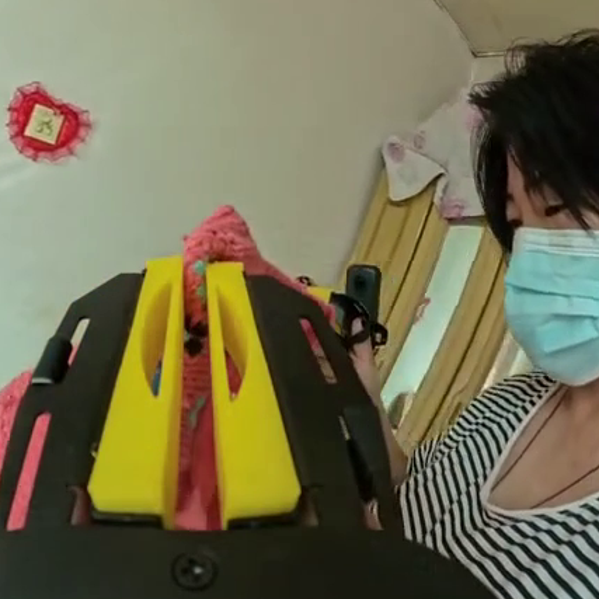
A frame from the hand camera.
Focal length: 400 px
Between the spot at <72, 564> and the spot at <321, 260>, which is at greater depth? Reply in plain English.
Answer:
The spot at <321, 260> lies farther out.
distance camera the spot at <6, 241>
Measure in centimetres. Reply in plain English.
Answer:
Looks like 86.0 cm.
Tell me the distance from the viewpoint to the spot at <185, 66>. Measure in centimetres. Reply in plain English.
Answer:
I'd say 109.8 cm.
checking depth order, the spot at <204, 9> or the spot at <118, 31> nearer the camera? Reply in plain English.
Answer:
Going with the spot at <118, 31>.
How far does the camera sit from the spot at <108, 96> (centimetres)? Reply in plain English.
Answer:
That's 95.6 cm.
